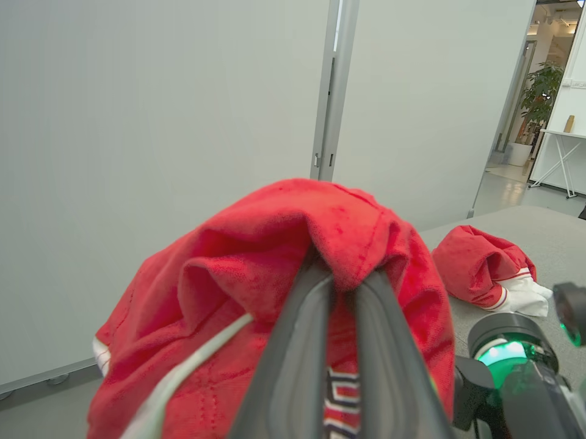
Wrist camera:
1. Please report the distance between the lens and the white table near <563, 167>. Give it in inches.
121.6
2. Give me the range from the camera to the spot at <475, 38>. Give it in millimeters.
931
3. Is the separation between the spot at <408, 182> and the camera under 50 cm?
nope
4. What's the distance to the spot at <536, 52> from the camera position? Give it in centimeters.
364.8
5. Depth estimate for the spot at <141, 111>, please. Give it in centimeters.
53.0
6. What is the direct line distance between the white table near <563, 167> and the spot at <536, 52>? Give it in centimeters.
186.7
